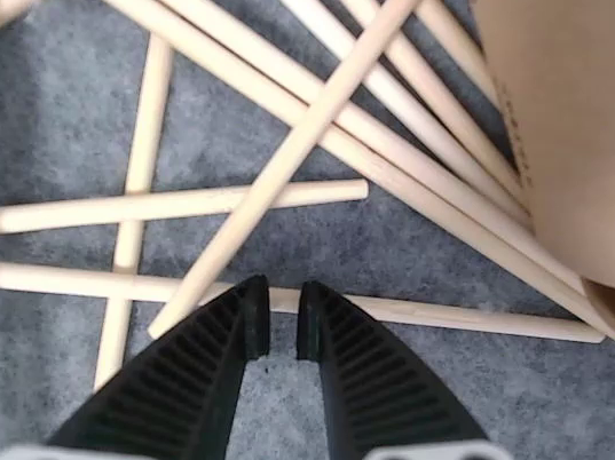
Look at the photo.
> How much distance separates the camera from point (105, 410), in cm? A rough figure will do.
8 centimetres.
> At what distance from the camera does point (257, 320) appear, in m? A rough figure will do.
Looks like 0.11 metres.
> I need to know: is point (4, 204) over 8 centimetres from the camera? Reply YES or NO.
YES
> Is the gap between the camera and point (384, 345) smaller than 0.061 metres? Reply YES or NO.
NO
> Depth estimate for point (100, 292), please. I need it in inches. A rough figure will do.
It's 5 inches away.
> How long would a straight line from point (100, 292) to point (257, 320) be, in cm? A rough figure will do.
About 4 centimetres, straight-line.
